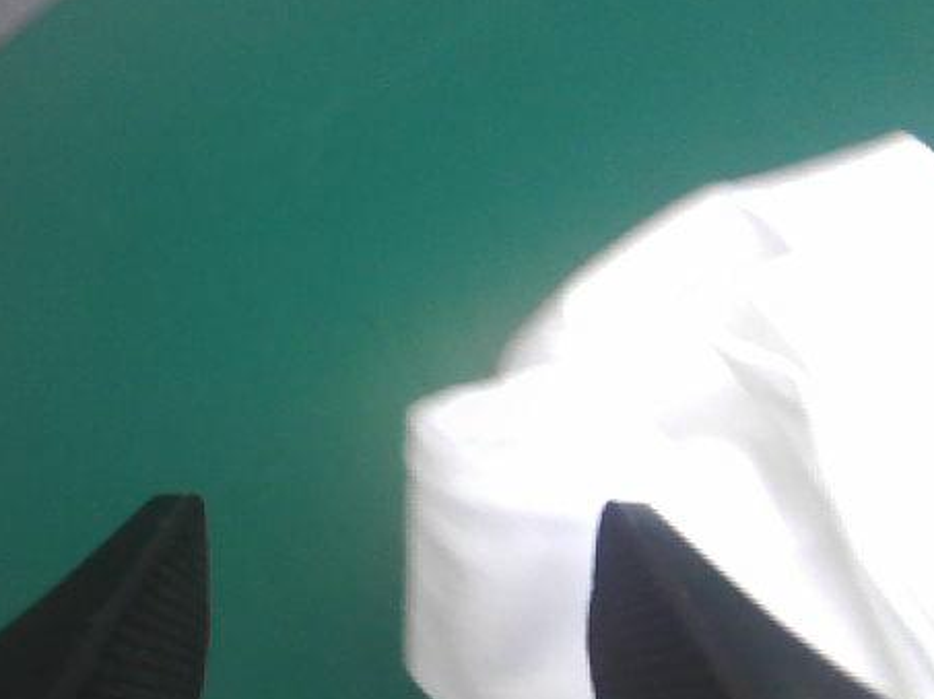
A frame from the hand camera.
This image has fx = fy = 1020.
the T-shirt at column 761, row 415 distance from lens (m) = 0.232
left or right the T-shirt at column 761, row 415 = right
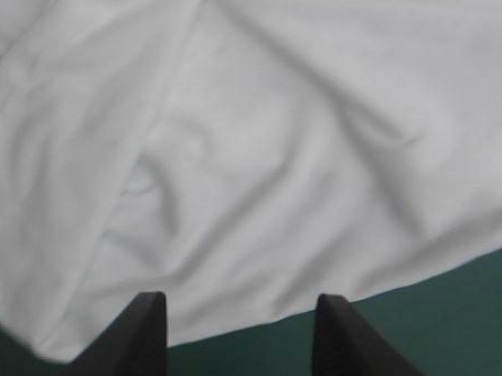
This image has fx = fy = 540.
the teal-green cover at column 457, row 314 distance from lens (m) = 0.271
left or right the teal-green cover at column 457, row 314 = right
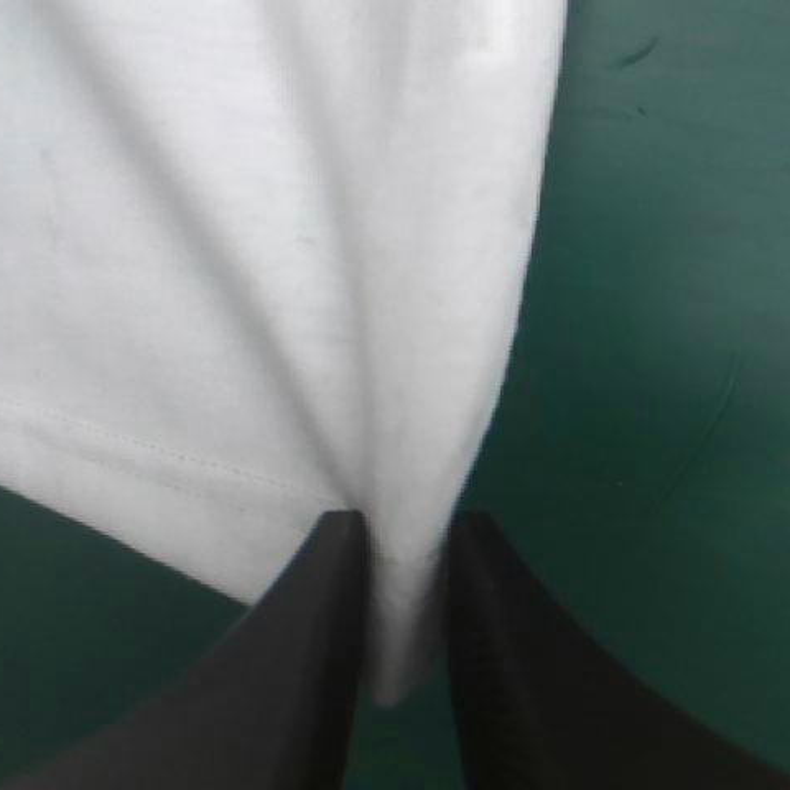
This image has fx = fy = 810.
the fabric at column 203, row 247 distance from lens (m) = 0.166
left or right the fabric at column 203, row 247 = left
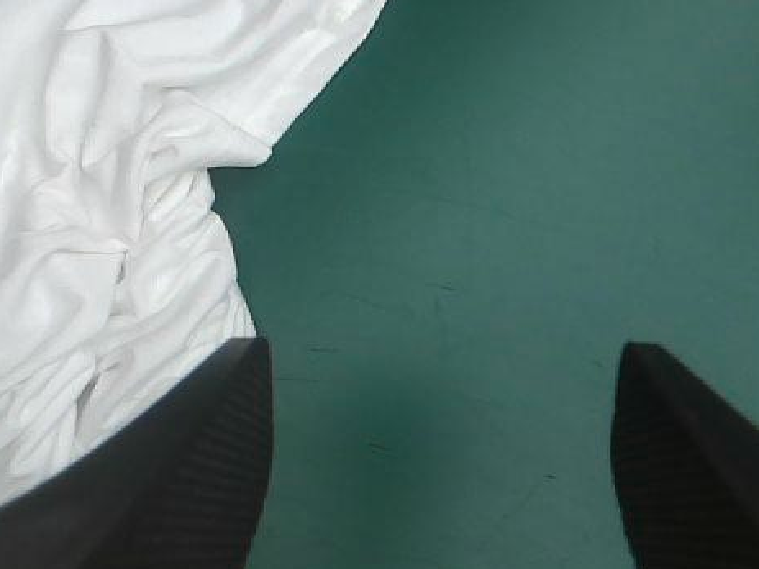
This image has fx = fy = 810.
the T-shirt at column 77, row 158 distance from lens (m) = 0.360
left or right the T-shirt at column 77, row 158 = left
